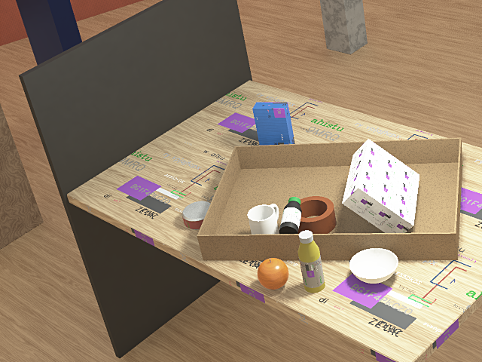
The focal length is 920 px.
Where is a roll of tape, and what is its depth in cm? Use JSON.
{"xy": [319, 210], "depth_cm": 227.2}
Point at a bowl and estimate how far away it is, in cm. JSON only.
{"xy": [373, 265], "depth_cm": 207.9}
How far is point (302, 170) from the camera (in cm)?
246.9
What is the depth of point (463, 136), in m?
3.653
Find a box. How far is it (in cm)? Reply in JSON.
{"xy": [273, 123], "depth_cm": 245.9}
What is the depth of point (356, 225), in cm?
222.0
